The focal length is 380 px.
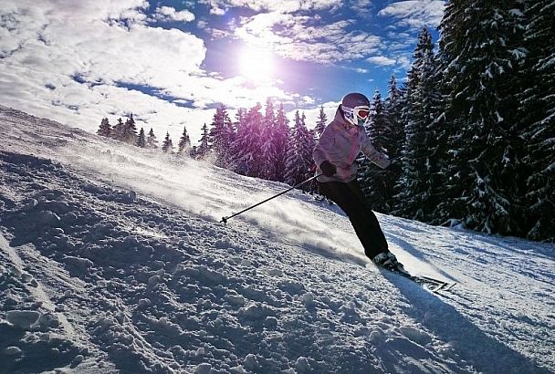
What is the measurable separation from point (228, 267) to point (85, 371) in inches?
63.7

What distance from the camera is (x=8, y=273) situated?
273 cm

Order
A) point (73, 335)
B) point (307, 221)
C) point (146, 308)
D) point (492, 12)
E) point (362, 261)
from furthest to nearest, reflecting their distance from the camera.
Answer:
1. point (492, 12)
2. point (307, 221)
3. point (362, 261)
4. point (146, 308)
5. point (73, 335)

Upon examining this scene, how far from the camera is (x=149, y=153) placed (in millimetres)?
10586

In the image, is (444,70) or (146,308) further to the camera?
(444,70)

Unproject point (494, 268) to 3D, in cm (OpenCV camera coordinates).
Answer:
(364, 137, 646)

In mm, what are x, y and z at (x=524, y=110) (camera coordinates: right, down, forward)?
(9203, -2841, 14320)

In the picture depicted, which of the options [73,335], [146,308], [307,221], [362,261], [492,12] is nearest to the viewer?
[73,335]

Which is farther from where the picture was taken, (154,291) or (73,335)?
(154,291)

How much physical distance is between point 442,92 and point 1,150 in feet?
84.1

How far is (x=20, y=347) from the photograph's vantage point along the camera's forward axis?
6.96 ft

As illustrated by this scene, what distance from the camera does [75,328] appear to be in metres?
2.38

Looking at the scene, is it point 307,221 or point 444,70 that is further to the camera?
point 444,70

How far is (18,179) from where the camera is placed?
15.0 ft

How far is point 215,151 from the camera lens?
54.8 m

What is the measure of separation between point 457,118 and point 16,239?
59.5 feet

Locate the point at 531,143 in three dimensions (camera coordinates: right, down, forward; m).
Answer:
(9.05, -1.54, 13.68)

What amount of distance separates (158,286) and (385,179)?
104ft

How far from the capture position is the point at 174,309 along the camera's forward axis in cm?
279

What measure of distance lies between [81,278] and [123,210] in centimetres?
154

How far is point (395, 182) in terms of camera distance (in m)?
31.9

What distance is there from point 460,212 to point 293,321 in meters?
15.4

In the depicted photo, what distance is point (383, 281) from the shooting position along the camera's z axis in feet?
13.5
